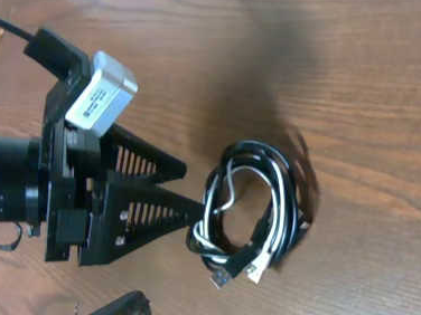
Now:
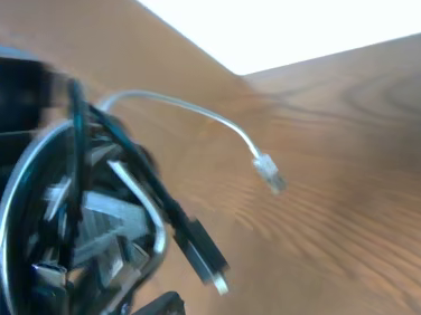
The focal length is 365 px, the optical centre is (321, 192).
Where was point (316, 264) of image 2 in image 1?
hidden
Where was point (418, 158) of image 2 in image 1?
[242, 44]
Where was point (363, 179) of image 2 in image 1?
[191, 73]
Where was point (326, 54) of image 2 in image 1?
out of view
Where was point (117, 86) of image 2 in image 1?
out of view
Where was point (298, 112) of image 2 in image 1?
[115, 12]
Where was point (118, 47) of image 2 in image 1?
out of view
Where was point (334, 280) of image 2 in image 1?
hidden
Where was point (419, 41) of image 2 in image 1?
out of view
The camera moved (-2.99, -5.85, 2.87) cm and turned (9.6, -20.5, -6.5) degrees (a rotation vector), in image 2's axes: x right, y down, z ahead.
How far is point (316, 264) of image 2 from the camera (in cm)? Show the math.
Same point in image 1: hidden, so can't triangulate
Depth by eye ≈ 44.7 cm
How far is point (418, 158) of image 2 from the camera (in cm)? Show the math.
Same point in image 1: (242, 44)
Lens distortion: small
With the camera's turn undone = (242, 44) rotated by (-9.6, 20.5, 6.5) degrees = (388, 112)
Shift in y = 112 − 158 = -46 px
Pixels from centre = 112 − 192 = -80 px
Depth = (focal length × move down − pixels from centre × move ahead) ÷ shift = (365 × (-5.85) − (-80) × 2.87) ÷ (-46) = (-2135.25 − (-229.6)) ÷ (-46) = -1905.65 ÷ (-46) = 41.4 cm
